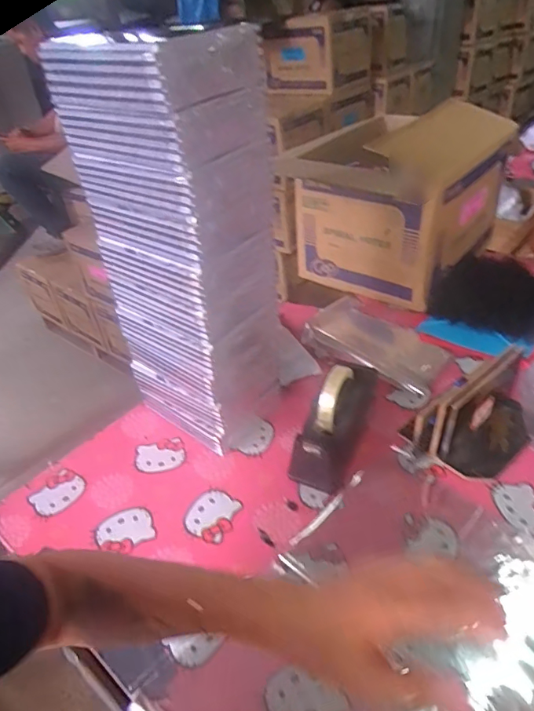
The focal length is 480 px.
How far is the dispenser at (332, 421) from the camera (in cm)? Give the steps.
Edges: (357, 365), (309, 488)
Real size: about 20.0 cm
Size in pixels = sqrt((357 - 309)^2 + (488 - 365)^2) = 132 px
Distance from the camera = focal length * real size / size in pixels = 480 * 20.0 / 132 = 72.7 cm
